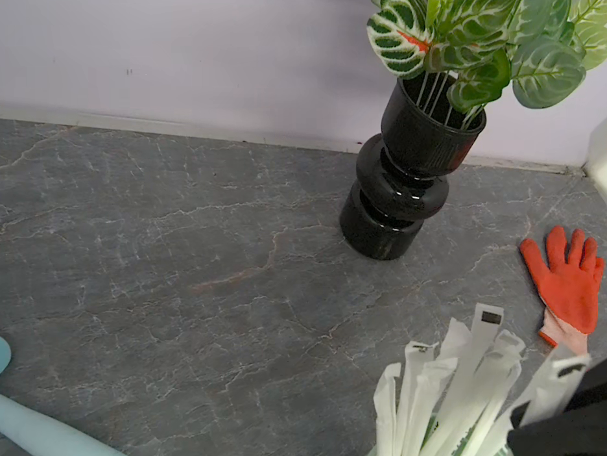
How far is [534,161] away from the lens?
28.41 inches

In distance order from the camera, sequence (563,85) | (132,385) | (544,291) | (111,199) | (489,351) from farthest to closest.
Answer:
(544,291) > (111,199) > (132,385) > (563,85) > (489,351)

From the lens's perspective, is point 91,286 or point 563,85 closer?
point 563,85

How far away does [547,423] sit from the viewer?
0.129 m

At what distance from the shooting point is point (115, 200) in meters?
0.469

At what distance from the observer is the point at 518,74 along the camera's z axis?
339 mm

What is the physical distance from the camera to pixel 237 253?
46.3 cm

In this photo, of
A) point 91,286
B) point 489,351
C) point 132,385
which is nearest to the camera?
point 489,351

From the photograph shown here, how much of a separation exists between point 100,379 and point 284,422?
0.144 meters

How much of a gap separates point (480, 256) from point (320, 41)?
1.033ft

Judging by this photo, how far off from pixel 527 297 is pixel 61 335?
0.497 meters

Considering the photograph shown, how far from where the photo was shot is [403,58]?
0.309m

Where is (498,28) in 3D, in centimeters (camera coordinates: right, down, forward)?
(12.8, -12.1, 27.6)

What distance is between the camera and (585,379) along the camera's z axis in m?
0.128

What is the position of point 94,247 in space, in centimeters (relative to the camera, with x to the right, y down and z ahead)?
(-18.0, 1.9, 43.3)

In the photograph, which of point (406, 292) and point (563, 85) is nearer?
point (563, 85)

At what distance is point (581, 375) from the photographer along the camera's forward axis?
0.420ft

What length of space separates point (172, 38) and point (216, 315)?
0.897ft

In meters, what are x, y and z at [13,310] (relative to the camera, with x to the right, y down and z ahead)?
(-0.218, 0.063, 0.384)

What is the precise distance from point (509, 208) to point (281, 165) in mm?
347

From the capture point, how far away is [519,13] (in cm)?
30.9

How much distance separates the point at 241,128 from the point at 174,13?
0.460ft

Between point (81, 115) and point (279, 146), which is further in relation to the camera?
point (279, 146)
